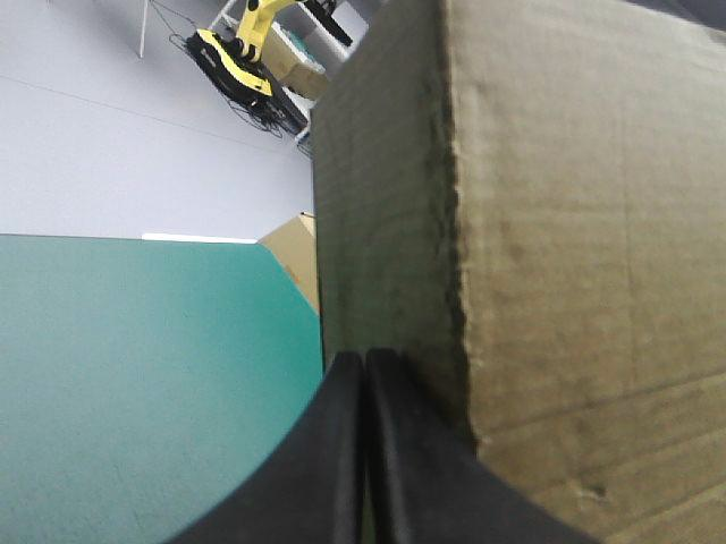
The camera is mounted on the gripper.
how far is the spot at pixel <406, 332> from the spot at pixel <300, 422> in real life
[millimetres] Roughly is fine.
33
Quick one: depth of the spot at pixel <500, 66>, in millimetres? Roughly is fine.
101
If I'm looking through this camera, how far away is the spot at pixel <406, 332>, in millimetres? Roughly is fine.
113
